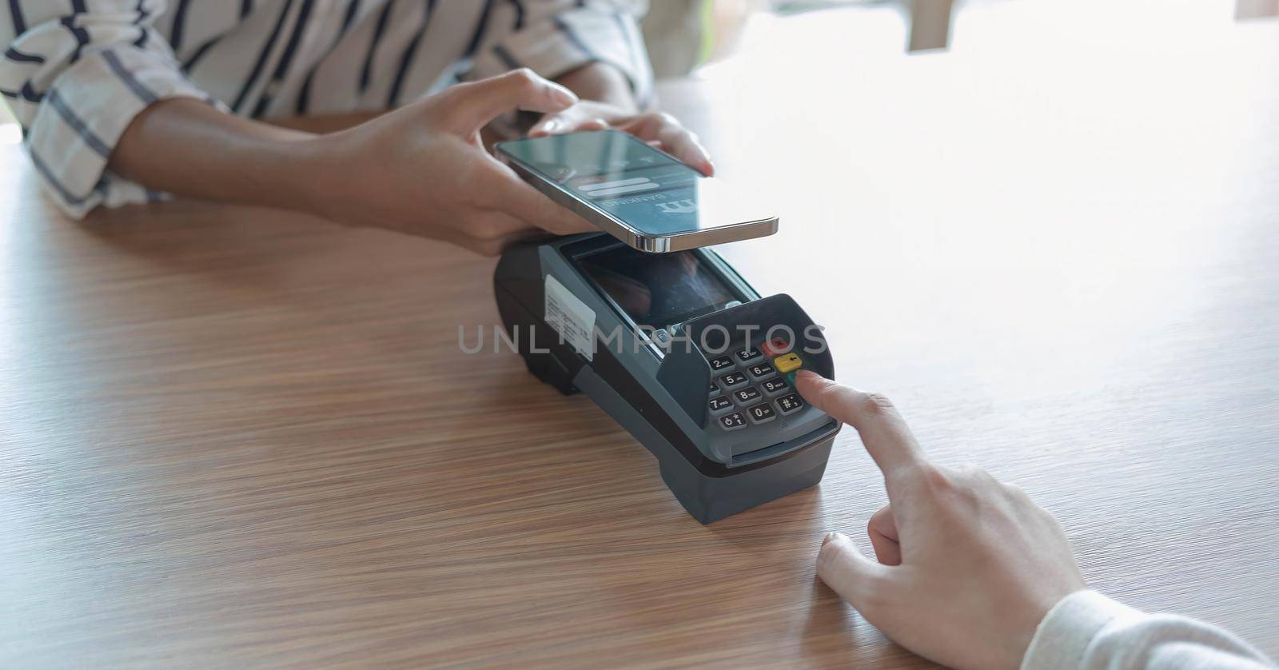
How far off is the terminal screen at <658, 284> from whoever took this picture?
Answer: Around 639 mm.
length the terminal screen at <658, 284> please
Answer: Around 69 mm.
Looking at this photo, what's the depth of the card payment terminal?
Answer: Around 584 mm.
